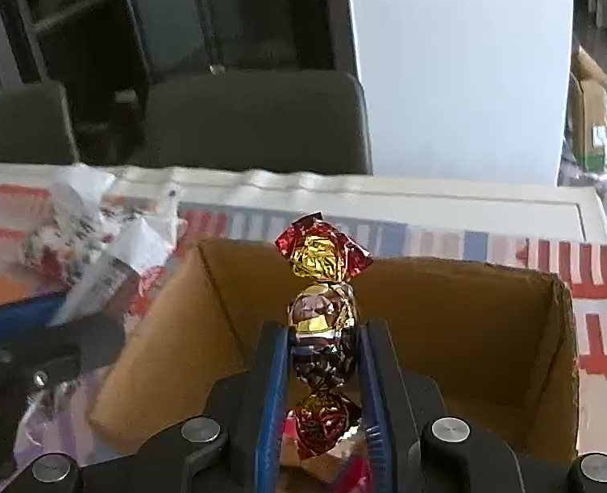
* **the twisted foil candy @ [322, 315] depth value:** 0.12 meters
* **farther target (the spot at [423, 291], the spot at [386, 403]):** the spot at [423, 291]
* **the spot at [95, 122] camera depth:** 2.34 meters
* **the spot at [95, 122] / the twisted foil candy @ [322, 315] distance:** 2.56 meters
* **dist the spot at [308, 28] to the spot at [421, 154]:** 0.51 meters
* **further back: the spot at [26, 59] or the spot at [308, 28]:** the spot at [26, 59]
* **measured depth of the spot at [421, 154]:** 1.43 meters
